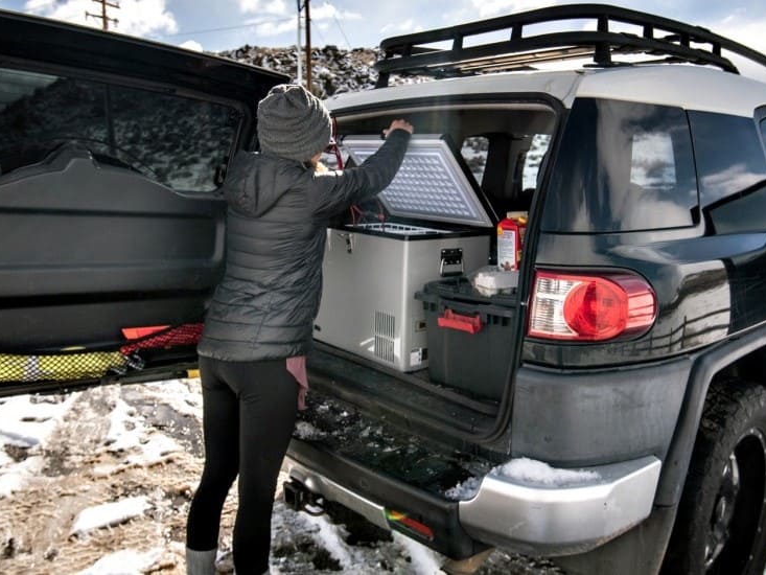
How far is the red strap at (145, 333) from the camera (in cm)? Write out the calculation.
Edges: (121, 333), (170, 326)
Actual size ~ 19.9 cm
Size in pixels = sqrt((170 - 121)**2 + (333 - 326)**2) = 49 px
Focal length ~ 660 px
Distance = focal length * actual size / size in pixels = 660 * 19.9 / 49 = 268.0 cm
